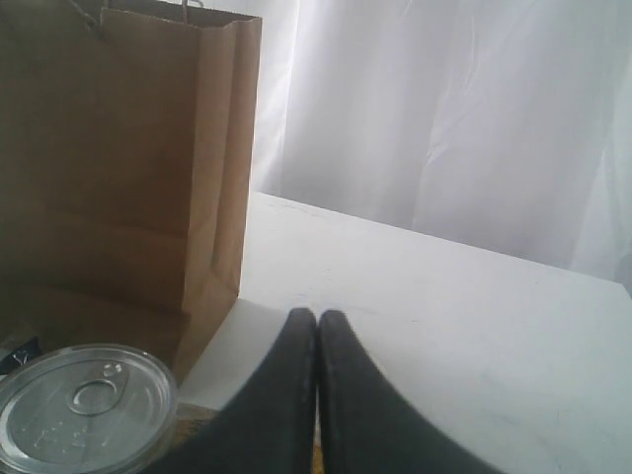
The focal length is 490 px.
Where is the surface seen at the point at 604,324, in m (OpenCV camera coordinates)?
(0.345, 0.135, 0.580)

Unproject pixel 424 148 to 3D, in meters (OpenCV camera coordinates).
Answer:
(0.178, -0.096, 0.768)

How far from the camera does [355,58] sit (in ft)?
2.456

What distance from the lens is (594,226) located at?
743 millimetres

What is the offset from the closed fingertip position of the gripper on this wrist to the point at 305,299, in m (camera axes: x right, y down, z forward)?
(-0.006, 0.064, 0.413)

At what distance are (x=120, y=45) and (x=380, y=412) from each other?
286 mm

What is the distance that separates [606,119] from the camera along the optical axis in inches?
27.16

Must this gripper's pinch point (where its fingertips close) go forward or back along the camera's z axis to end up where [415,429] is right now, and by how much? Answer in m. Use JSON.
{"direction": "back", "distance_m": 0.050}

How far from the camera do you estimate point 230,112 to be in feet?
1.197

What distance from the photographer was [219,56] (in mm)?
317

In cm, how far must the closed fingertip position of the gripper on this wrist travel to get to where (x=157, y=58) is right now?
23.5

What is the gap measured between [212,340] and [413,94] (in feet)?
1.576

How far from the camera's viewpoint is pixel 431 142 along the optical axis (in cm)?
76.2

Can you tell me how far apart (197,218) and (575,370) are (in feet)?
1.316

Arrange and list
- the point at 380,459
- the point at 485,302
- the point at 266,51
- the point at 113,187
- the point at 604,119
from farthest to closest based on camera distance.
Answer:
the point at 266,51 > the point at 604,119 > the point at 485,302 > the point at 113,187 > the point at 380,459

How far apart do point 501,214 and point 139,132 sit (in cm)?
61.8

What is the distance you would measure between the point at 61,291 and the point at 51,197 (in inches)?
3.38

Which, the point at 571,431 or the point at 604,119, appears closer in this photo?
the point at 571,431

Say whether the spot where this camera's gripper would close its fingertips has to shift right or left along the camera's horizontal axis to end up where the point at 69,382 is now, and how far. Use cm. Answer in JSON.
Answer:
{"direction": "left", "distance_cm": 11.1}

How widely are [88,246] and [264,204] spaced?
15.60 inches

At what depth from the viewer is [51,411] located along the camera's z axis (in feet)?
0.690

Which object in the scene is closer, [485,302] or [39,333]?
[39,333]

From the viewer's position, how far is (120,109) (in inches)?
12.38

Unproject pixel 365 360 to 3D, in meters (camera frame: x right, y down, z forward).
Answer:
(0.010, 0.028, 0.092)

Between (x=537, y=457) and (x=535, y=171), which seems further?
(x=535, y=171)

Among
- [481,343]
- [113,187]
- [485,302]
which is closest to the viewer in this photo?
[113,187]

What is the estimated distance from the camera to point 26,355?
0.360 metres
